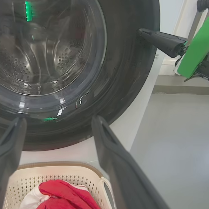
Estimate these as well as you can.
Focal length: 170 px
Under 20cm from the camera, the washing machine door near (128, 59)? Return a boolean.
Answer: false
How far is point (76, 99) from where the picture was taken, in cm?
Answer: 42.6cm
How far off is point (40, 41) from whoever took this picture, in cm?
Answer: 36.2cm
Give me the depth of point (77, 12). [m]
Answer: 0.337m
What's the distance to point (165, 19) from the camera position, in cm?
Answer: 40.2cm
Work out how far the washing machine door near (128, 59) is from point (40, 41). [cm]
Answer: 19.4cm
